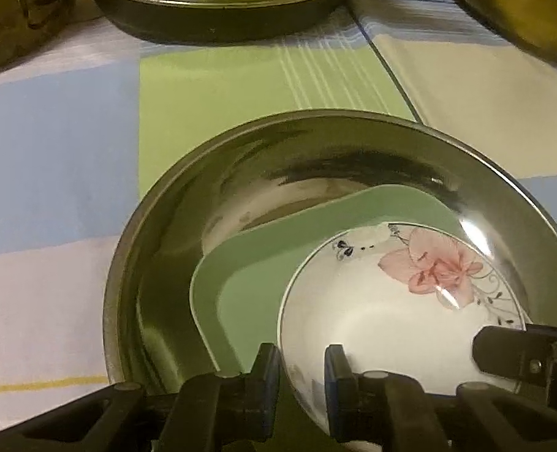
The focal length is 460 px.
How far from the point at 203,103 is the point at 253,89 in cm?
3.5

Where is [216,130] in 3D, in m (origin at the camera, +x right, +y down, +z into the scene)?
(-0.036, -0.056, 0.262)

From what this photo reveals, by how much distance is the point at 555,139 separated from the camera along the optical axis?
279 mm

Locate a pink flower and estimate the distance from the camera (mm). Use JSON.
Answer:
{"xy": [435, 265], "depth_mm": 190}

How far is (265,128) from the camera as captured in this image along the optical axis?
0.710 ft

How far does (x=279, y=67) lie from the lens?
0.987 ft

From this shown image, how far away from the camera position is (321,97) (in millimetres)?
287

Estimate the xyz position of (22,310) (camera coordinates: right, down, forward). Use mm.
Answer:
(-120, 38, 187)

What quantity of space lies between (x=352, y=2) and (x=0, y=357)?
0.36 meters

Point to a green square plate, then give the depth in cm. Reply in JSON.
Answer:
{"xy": [242, 278], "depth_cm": 20.1}

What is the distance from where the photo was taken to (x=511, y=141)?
27.3cm

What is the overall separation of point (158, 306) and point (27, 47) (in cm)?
25.1

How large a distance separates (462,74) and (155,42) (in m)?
0.23

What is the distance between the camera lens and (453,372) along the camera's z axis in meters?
0.17

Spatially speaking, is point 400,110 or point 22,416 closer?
point 22,416

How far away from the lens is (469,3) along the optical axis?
0.36 meters

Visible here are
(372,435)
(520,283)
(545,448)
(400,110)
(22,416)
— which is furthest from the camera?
(400,110)

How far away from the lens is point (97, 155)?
9.61 inches

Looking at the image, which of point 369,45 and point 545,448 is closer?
point 545,448

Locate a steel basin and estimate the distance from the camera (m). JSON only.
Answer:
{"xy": [255, 161], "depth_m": 0.211}
